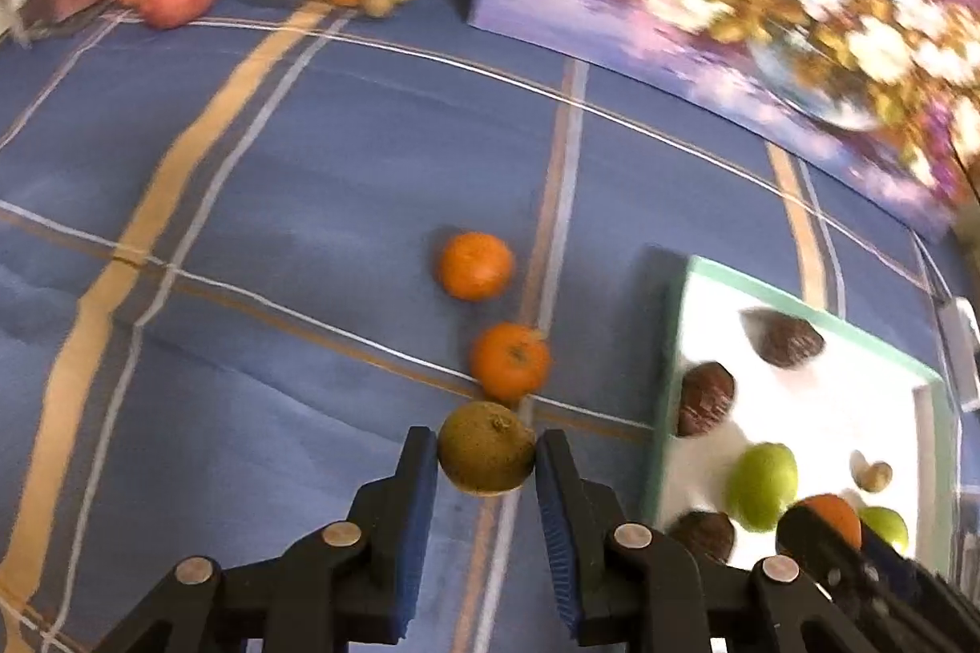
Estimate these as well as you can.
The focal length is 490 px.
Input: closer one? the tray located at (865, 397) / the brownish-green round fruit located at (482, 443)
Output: It looks like the brownish-green round fruit is nearer.
